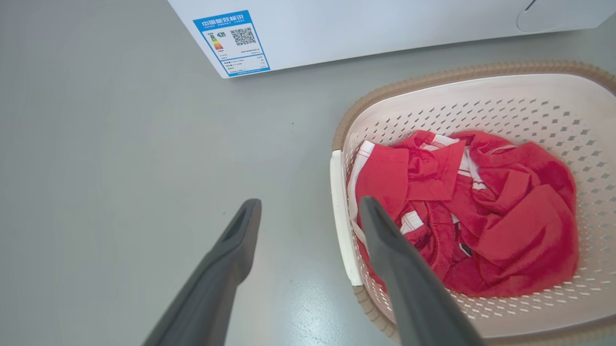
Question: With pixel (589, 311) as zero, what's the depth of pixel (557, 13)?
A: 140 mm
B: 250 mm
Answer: A: 140 mm

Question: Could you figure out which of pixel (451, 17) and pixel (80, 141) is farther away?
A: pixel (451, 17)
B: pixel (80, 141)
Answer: B: pixel (80, 141)

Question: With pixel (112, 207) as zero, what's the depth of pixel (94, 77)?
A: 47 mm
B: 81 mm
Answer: B: 81 mm

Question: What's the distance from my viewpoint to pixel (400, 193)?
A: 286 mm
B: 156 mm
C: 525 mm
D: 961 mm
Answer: A: 286 mm

